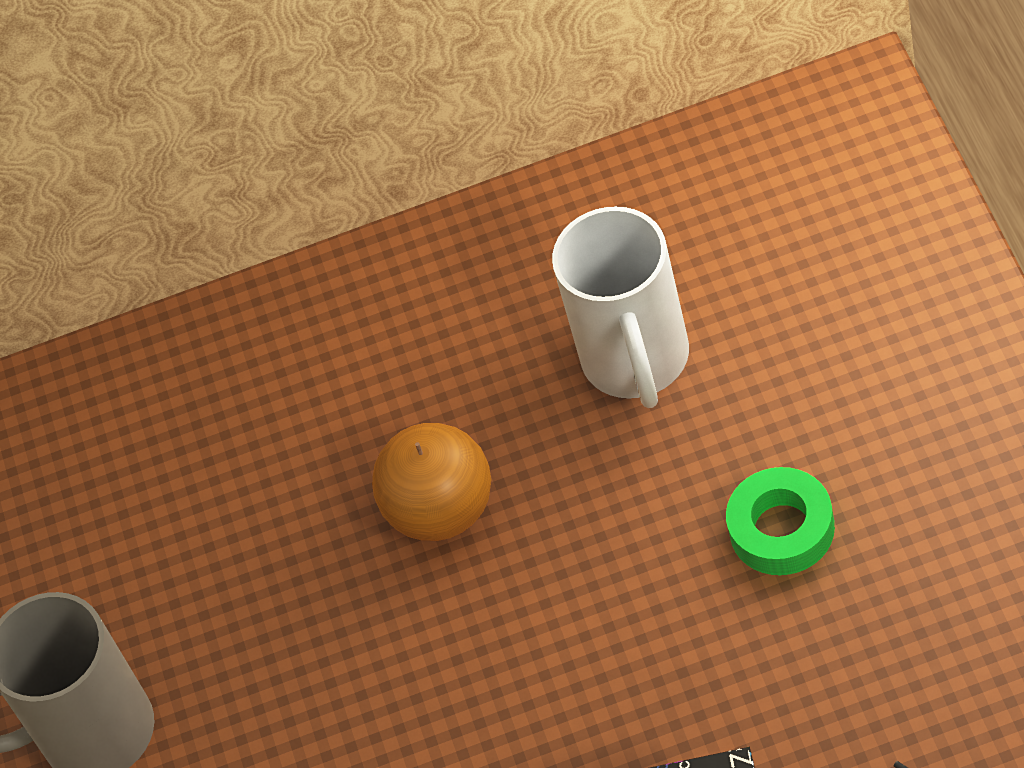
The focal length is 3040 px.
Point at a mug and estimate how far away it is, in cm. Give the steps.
Location: (628, 325)
Edge pixels: (598, 209), (647, 407)
Apparent size = √((647 - 598)² + (407 - 209)²) = 204 px
Physical size ≈ 12.0 cm
Depth = focal length · physical size / apparent size = 3040 · 12.0 / 204 = 178.8 cm
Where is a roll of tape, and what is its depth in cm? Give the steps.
Location: (790, 546)
Edge pixels: (770, 468), (791, 573)
Apparent size = √((791 - 770)² + (573 - 468)²) = 107 px
Physical size ≈ 6.4 cm
Depth = focal length · physical size / apparent size = 3040 · 6.4 / 107 = 181.8 cm
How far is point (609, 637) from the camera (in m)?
1.737
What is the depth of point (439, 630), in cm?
175.9
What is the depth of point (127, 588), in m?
1.812
